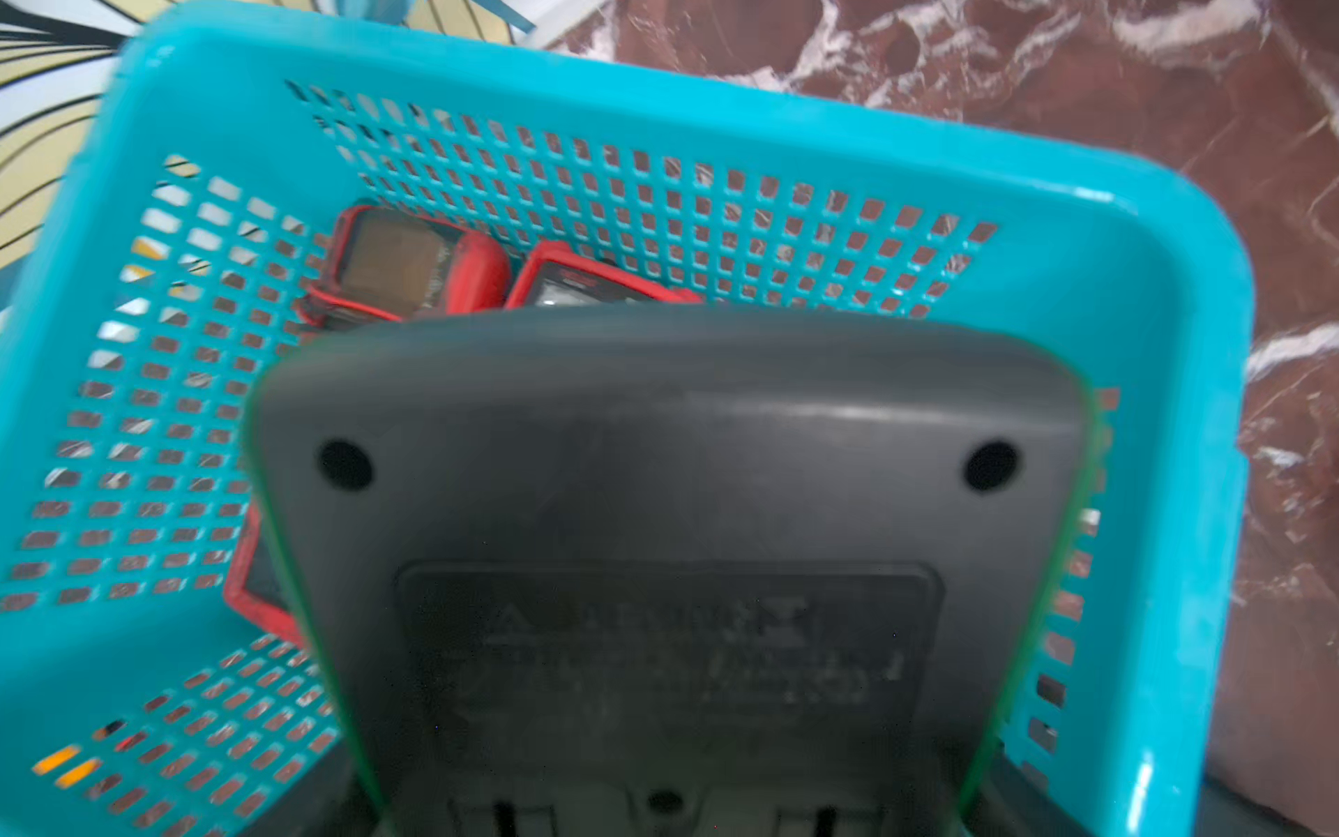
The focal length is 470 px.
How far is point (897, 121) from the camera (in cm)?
13.0
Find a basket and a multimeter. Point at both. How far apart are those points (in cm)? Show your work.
Basket: pixel (750, 196), depth ≈ 15.9 cm
Multimeter: pixel (406, 263), depth ≈ 21.1 cm
Offset in the image plane ≈ 14.4 cm
Depth offset = 21.1 - 15.9 = 5.2 cm
Straight-line distance = √(offset in the image plane² + depth offset²) = √(14.4² + 5.2²) = 15.3 cm
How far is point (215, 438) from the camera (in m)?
0.210
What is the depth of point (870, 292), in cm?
18.9
